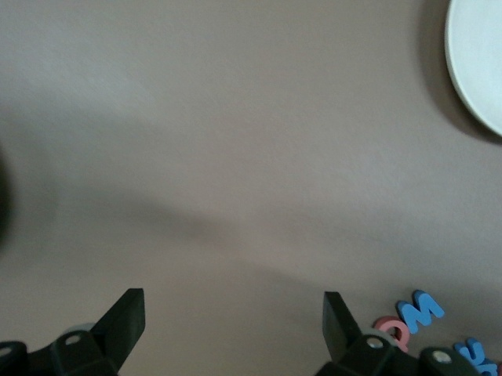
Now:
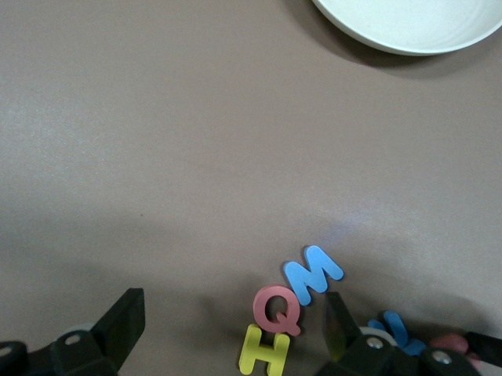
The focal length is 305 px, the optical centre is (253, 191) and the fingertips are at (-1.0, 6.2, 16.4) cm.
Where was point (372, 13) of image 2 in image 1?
out of view
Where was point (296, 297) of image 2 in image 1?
[408, 328]
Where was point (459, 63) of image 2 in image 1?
out of view
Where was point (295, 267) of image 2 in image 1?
[408, 308]
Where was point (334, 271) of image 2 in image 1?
[437, 311]
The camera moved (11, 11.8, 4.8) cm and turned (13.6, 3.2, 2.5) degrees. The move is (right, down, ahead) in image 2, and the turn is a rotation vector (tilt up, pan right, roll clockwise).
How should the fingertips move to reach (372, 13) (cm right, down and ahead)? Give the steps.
Match in image 1: out of view, so can't triangulate
Estimated depth ≈ 25.0 cm
Right of the camera ≈ 9.9 cm
Down from the camera ≈ -14.8 cm
From the fingertips = (right, down, depth) − fingertips = (9.9, -14.8, 25.0) − (-1.0, 6.2, 16.4) = (10.9, -21.0, 8.6) cm
If I closed now, would that point be between the fingertips? no
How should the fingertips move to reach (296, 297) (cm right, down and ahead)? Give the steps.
Match in image 1: (408, 328)
Lens distortion: small
Without the rotation = (408, 328) rotated by (-13.6, -3.2, -2.5) degrees = (416, 413)
Shift in x = 416 − 296 = 120 px
Pixels from centre = 416 − 253 = 163 px
Depth = (focal length × move right − pixels from centre × move ahead) / shift = (305 × 11 − 163 × 4.8) / 120 = (3355 − 782.4) / 120 = 2572.6 / 120 = 21.4 cm
Right of the camera = (x − centre x) × depth / focal length = (296 − 253) × 21.4 / 305 = 3.0 cm
Down from the camera = (y − centre y) × depth / focal length = (297 − 191) × 21.4 / 305 = 7.4 cm
From the fingertips = (right, down, depth) − fingertips = (3.0, 7.4, 21.4) − (-1.0, 6.2, 16.4) = (4.0, 1.2, 5.0) cm
If I closed now, would that point be between the fingertips? no
